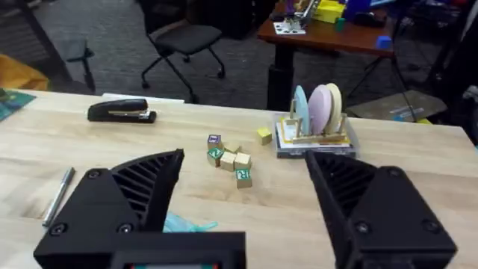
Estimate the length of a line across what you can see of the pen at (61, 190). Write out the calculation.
Actual size ~ 13.6 cm
Opposite edges: (44, 226), (72, 168)
Apparent size = sqrt((72 - 44)**2 + (226 - 168)**2) = 64 px
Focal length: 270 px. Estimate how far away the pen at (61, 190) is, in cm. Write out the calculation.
Depth = focal length * actual size / apparent size = 270 * 13.6 / 64 = 57.4 cm
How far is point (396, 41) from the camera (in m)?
3.07
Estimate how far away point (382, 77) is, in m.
2.55
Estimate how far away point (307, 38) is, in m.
1.42
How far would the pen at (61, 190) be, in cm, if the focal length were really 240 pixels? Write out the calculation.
Depth = focal length * actual size / apparent size = 240 * 13.6 / 64 = 51.0 cm
